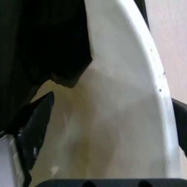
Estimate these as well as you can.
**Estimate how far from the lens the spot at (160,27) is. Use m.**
~0.342 meters

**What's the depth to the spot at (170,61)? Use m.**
~0.318 meters

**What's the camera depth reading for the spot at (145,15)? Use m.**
~0.385 meters

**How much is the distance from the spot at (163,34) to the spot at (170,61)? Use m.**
~0.058 meters

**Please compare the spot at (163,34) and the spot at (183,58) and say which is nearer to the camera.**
The spot at (183,58)

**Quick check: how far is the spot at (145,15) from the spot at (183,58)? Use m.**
~0.158 meters

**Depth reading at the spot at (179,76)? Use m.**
~0.299 meters

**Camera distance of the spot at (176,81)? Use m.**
~0.306 meters

